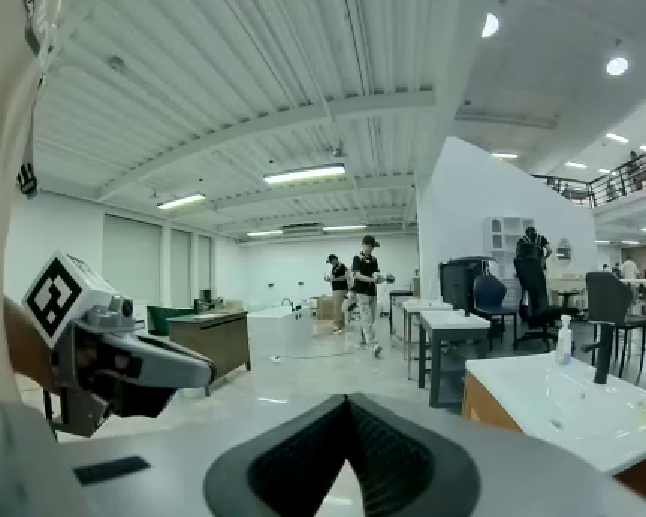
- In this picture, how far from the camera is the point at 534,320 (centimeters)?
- 169.3 cm.
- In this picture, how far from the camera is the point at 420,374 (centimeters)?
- 187.0 cm.
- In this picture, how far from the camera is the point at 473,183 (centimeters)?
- 351.7 cm.
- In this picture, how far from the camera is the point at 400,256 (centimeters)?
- 464.7 cm.
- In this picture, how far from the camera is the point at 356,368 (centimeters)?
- 258.3 cm.
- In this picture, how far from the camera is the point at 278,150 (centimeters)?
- 292.3 cm.
